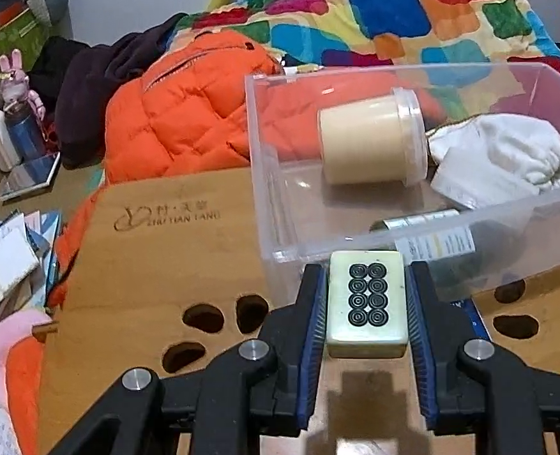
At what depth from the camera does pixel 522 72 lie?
26.4 centimetres

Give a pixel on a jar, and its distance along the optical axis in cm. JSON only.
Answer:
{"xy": [368, 146], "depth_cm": 23.7}

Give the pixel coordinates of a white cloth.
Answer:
(502, 159)

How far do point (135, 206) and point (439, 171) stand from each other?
224 mm

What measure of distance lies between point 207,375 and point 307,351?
0.02 m

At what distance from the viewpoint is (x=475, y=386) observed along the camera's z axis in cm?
6.9

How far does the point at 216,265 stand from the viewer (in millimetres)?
247

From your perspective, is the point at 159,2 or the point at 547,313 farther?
the point at 159,2

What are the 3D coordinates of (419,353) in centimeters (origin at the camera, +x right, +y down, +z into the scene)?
(3.1, 3.0, 8.5)

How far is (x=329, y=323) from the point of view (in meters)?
0.12

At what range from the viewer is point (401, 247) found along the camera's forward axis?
0.509 feet

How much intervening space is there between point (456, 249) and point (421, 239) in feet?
0.08

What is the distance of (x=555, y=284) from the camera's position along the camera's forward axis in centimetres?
19.9

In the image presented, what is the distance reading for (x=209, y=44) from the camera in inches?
17.62

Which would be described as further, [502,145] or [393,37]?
[393,37]

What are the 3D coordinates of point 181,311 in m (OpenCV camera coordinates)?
(-0.060, 0.050, 0.225)

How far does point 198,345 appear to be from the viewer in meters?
0.21

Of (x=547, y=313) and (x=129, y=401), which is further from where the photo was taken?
(x=547, y=313)

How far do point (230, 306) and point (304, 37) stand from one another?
0.63m

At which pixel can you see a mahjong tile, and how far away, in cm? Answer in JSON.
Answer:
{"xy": [366, 302], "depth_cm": 11.7}
